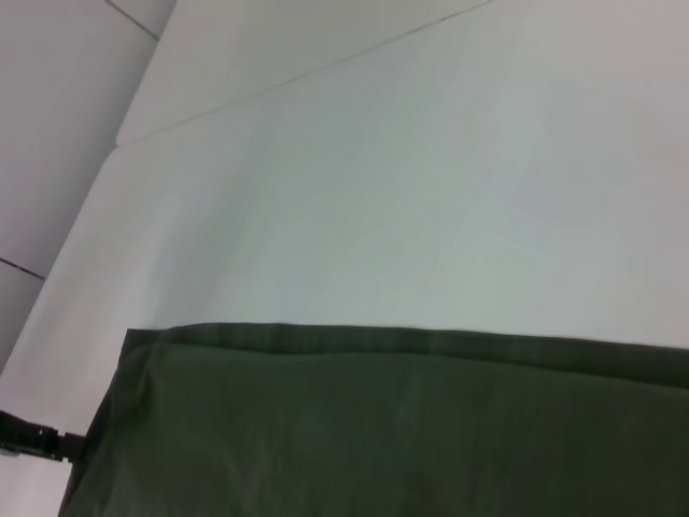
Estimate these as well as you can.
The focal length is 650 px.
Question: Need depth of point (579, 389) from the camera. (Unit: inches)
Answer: 11.1 inches

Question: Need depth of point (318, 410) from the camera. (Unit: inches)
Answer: 14.6 inches

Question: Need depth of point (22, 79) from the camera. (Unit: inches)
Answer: 36.2 inches

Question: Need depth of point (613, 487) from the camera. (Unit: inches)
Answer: 10.0 inches

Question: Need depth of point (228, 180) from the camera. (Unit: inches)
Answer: 25.1 inches

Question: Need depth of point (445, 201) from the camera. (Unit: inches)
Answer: 16.1 inches

